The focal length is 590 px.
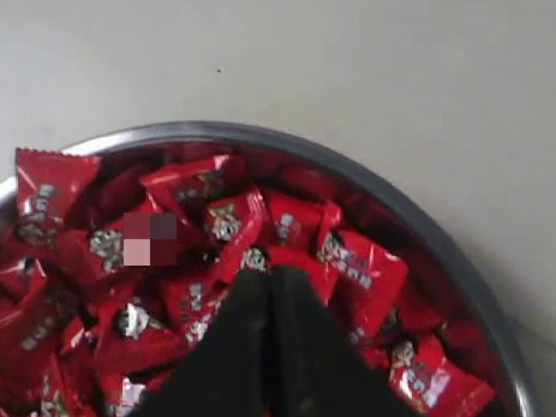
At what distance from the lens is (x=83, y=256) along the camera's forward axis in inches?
8.33

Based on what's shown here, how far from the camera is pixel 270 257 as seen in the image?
21.4 centimetres

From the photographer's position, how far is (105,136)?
225 mm

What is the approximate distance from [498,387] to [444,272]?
0.123 ft

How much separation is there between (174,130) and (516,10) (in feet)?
0.537

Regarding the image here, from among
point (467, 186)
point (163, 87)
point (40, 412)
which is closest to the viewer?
point (40, 412)

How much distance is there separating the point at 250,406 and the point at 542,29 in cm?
24.4

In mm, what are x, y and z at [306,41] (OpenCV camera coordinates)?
(13, -78, 270)

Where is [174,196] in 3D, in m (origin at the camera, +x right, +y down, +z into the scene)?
(-0.039, -0.005, 0.222)

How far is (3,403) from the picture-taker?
8.33 inches

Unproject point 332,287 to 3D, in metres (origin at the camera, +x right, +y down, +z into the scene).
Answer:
(0.019, 0.027, 0.209)

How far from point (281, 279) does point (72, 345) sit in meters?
0.130

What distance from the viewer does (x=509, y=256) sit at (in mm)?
234

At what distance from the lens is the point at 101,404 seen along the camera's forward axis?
0.665 feet

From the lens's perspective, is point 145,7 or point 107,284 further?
point 145,7

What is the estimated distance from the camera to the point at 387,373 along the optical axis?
0.215 meters

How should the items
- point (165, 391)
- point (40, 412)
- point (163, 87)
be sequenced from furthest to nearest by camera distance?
1. point (163, 87)
2. point (40, 412)
3. point (165, 391)

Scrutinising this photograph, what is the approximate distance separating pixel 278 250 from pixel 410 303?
0.165ft

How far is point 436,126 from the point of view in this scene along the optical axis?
252mm

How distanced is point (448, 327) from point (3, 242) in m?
0.169

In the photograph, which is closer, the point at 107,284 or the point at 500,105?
the point at 107,284

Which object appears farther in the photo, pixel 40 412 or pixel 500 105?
pixel 500 105

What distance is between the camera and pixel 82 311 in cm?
22.5
